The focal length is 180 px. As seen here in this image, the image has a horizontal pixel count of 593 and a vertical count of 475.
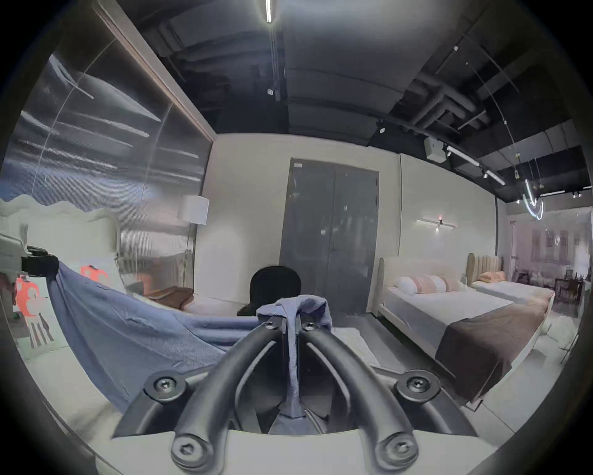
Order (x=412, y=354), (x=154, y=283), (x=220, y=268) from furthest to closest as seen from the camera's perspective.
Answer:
(x=220, y=268) → (x=154, y=283) → (x=412, y=354)

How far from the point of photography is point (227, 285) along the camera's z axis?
2418mm

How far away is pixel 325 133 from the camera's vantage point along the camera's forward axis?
7.916 feet

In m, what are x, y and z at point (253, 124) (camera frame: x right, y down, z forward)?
(-0.736, -1.934, 2.514)

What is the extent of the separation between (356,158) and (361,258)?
5.235 ft

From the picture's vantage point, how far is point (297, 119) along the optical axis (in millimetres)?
2153

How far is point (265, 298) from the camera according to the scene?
60.49 inches

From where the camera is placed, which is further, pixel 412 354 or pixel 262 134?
pixel 262 134

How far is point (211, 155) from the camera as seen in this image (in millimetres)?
2483

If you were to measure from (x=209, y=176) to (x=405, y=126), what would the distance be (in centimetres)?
301.3

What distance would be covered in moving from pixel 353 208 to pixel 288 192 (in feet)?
3.324

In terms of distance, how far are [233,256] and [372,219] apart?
2.155m

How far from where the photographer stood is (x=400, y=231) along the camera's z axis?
2.523 metres

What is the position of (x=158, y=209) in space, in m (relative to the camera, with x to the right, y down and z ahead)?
(-1.570, -0.326, 1.587)

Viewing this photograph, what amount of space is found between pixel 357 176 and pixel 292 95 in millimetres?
1537

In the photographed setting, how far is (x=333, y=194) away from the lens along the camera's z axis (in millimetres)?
2531

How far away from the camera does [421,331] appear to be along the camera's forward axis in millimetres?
1281

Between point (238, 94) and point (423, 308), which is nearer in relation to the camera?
point (423, 308)

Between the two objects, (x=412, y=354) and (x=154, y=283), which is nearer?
(x=412, y=354)

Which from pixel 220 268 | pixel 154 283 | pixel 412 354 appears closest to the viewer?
pixel 412 354

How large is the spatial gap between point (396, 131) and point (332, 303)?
3300mm

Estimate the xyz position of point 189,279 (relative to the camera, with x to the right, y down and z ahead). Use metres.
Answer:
(-1.616, 0.618, 2.299)

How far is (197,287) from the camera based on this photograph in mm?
2386
